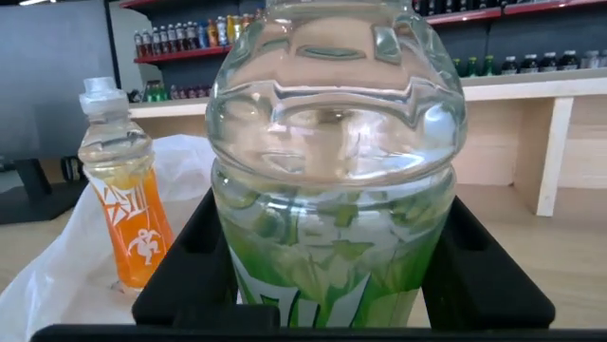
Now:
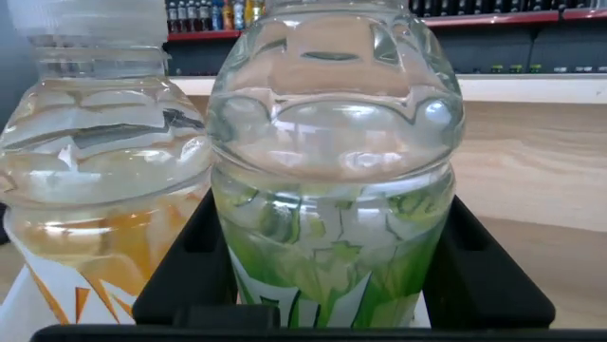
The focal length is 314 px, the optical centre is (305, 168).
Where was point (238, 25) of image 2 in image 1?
[222, 42]
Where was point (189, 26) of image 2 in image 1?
[178, 46]
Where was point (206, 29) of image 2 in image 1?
[194, 48]
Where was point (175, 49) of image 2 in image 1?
[169, 68]
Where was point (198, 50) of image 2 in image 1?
[190, 67]
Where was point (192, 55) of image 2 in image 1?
[184, 71]
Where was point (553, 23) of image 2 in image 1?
[500, 17]
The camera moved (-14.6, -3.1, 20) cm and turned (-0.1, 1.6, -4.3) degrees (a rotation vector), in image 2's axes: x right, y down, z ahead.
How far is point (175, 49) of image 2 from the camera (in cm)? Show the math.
Same point in image 1: (169, 68)
Lens distortion: small
Corrected for the turn = (169, 68) rotated by (0.1, -1.6, 4.3) degrees = (166, 56)
Disparity in x = 166 - 175 = -9 px, too small to triangulate
Estimated depth ≈ 212.5 cm
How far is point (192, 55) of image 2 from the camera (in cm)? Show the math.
Same point in image 1: (184, 71)
Lens distortion: small
Corrected for the turn = (184, 71) rotated by (0.1, -1.6, 4.3) degrees = (182, 60)
Disparity in x = 182 - 192 = -10 px
Pixels from centre = 182 - 305 = -123 px
Depth = (focal length × move right - pixels from centre × move ahead) / disparity = (314 × (-14.6) - (-123) × 20) / (-10) = (-4584.4 - (-2460)) / (-10) = -2124.4 / (-10) = 212.4 cm
